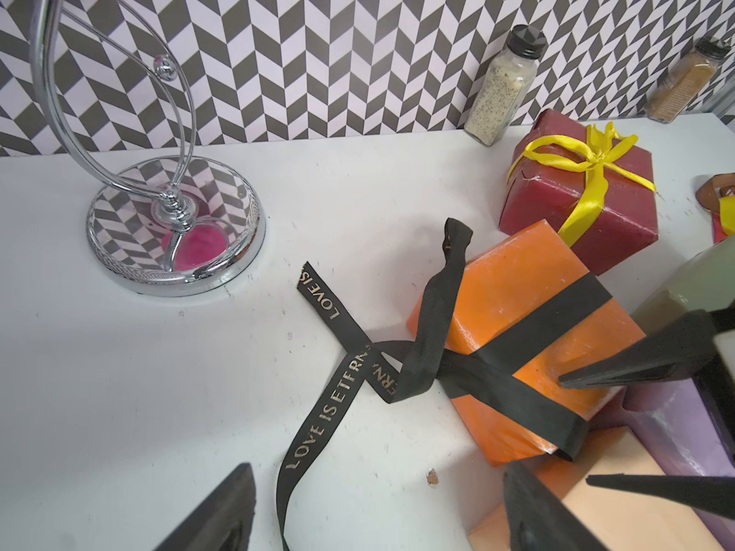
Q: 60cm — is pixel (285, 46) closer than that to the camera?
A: Yep.
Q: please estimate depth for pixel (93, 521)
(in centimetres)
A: 19.0cm.
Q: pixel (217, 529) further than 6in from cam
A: Nope.
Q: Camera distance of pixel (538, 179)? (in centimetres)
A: 31.9cm.
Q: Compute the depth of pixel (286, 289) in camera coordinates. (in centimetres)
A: 29.7cm.
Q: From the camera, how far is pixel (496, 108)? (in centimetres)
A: 42.5cm.
